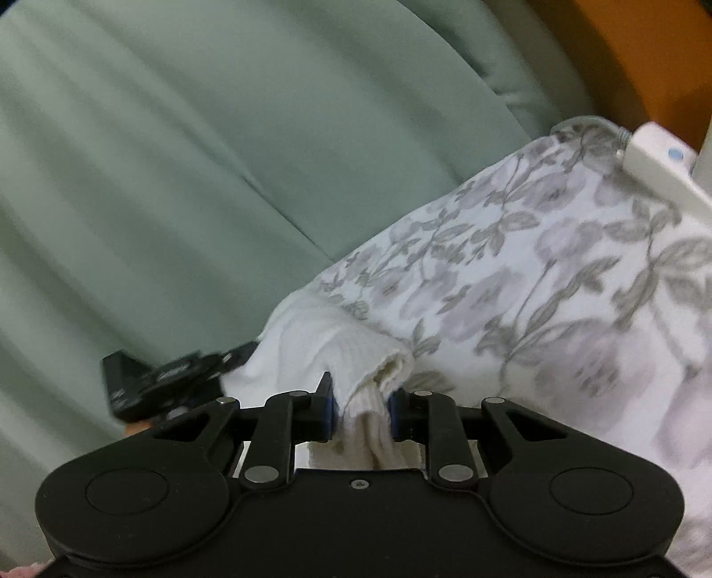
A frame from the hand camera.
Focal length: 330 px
Which sits closer to the camera, pixel x=438, y=368 or pixel x=311, y=86, in this frame?
=> pixel x=438, y=368
Which sits closer to the camera, pixel x=277, y=226 or pixel x=519, y=167, in this frame?
=> pixel x=519, y=167
Which sits closer to the camera, pixel x=345, y=113 or pixel x=127, y=267, in this frame?
=> pixel x=345, y=113
Give an estimate of the distance between pixel x=277, y=226 and pixel x=462, y=231. Use cm. A rough figure will do. Leave out the unit.
=> 35
From this vantage point, how far off is pixel x=462, y=231? Use cm. A rough figure will do. Leave out the unit.
=> 36
Pixel x=311, y=86 and pixel x=127, y=267: distance? Use cm. A rough figure will do. Leave out the unit.
=> 46
how far away is pixel x=519, y=167 from pixel x=438, y=368
Use cm. A rough figure will do. Leave out the unit.
=> 26
